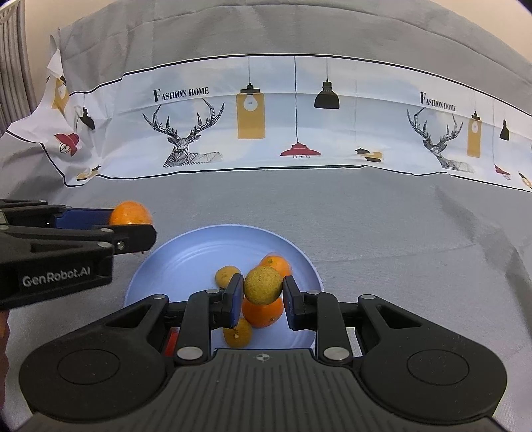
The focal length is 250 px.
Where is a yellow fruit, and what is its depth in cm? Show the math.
Location: (263, 284)
Edges: (263, 265), (263, 305)
Size in pixels = 305 - 265 = 40 px
Real size ≈ 2.3 cm
Distance from the camera = focal length · real size / size in pixels = 250 · 2.3 / 40 = 14.4 cm
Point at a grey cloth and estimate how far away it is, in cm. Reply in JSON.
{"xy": [442, 246], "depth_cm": 28.7}
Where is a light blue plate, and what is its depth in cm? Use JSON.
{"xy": [183, 267], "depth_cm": 27.4}
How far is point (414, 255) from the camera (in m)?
0.282
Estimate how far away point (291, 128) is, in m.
0.520
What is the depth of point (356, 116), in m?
0.496
